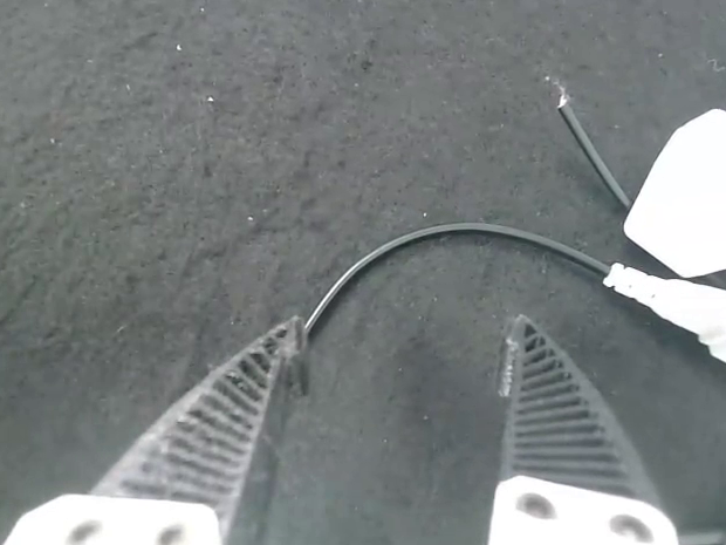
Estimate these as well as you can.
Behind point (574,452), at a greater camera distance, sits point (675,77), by 4.2 inches.
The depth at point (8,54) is 7.3 inches.
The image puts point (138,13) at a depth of 7.5 inches.
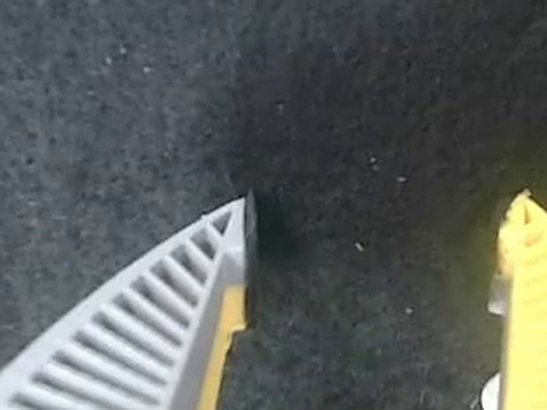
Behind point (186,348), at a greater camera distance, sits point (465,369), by 1.8 inches.
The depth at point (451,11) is 4.6 inches.
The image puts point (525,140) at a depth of 4.9 inches.
